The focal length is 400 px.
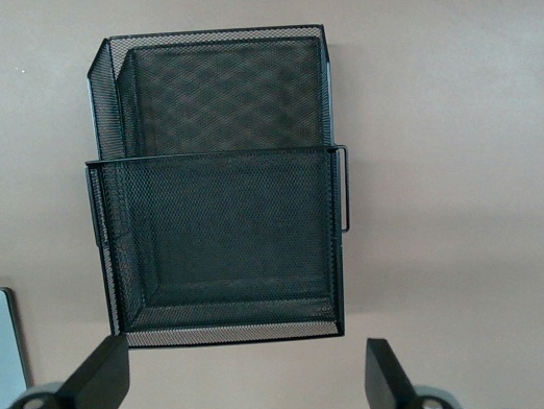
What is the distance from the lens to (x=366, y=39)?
20.10 inches

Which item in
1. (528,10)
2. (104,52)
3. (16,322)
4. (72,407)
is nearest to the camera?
(72,407)

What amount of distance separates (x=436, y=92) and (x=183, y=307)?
16.87 inches

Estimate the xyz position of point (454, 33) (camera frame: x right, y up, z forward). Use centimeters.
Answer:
(23.4, 21.9, 50.8)

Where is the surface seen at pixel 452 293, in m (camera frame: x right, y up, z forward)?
(0.259, -0.128, 0.572)

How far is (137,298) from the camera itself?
1.607 ft

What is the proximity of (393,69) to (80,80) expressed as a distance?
0.407 metres

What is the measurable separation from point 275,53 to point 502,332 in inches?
20.09

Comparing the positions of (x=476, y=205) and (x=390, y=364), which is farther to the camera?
(x=476, y=205)

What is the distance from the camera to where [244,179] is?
0.544 meters

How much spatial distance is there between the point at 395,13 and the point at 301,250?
1.093 feet

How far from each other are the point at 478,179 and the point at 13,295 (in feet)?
2.219

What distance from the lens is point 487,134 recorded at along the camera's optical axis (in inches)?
20.88

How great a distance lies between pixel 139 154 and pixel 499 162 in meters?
0.481

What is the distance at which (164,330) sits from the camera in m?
0.444

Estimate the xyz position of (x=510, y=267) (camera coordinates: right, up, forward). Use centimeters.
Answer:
(33.8, -8.9, 56.4)

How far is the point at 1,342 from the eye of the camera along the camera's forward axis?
589mm

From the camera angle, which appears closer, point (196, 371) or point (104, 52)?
point (104, 52)

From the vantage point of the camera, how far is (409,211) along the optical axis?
0.551 m

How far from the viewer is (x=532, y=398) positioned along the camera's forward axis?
60.2cm

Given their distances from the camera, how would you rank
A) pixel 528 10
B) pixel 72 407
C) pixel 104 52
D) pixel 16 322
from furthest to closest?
1. pixel 16 322
2. pixel 528 10
3. pixel 104 52
4. pixel 72 407

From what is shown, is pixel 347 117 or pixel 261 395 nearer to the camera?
pixel 347 117

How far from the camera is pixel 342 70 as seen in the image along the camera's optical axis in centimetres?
51.8
